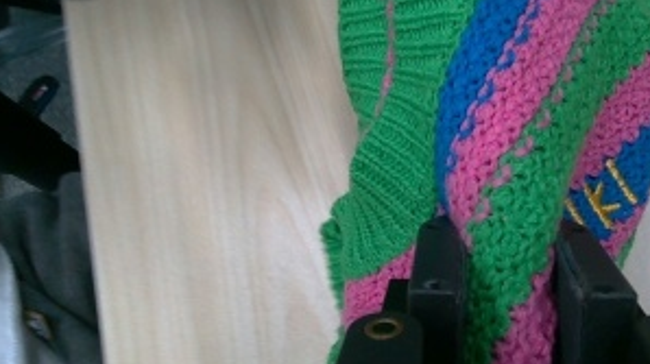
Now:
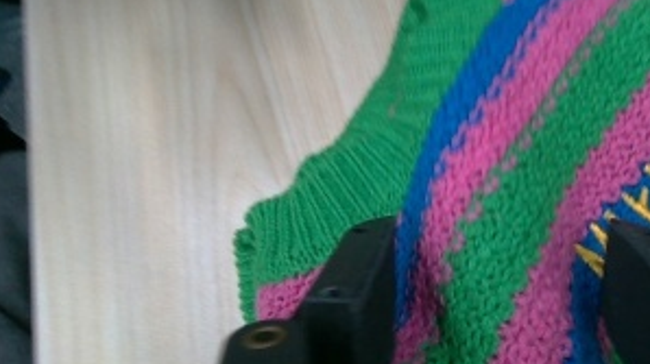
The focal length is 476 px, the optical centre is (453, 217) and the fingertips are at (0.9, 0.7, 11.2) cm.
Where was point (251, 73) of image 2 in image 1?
[270, 92]
